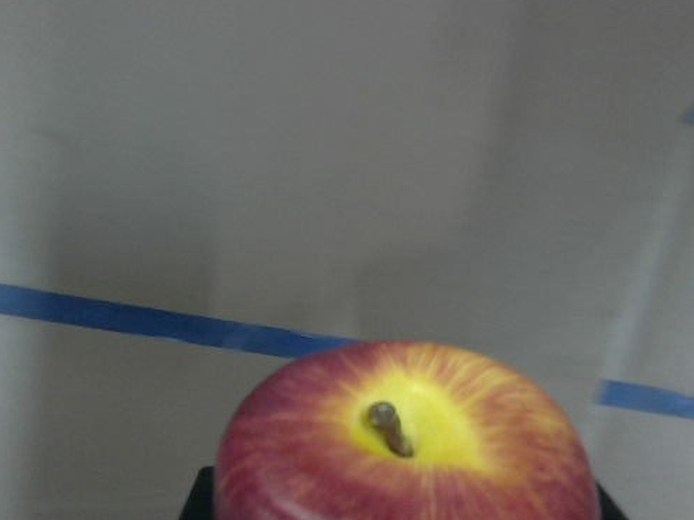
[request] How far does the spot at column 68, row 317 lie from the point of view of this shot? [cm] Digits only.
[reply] 21.5
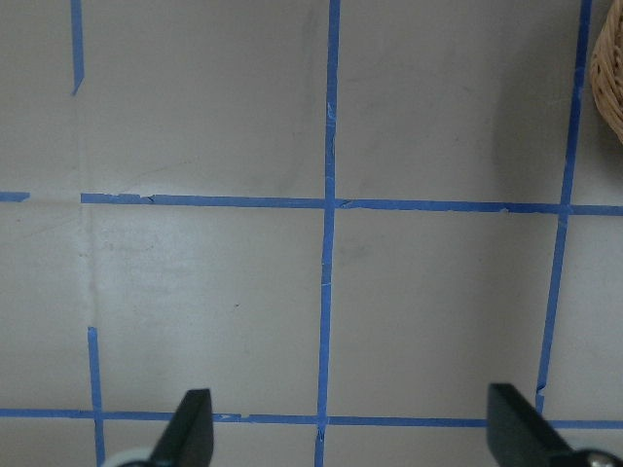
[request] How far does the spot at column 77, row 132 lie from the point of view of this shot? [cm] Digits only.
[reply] 44.4
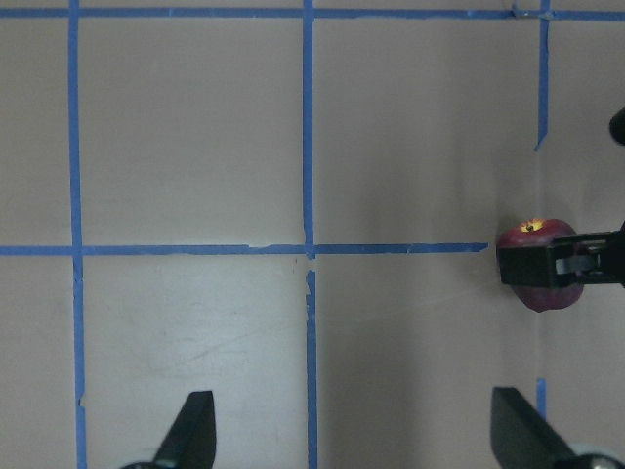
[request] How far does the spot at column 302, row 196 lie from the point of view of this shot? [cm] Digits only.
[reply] 47.0
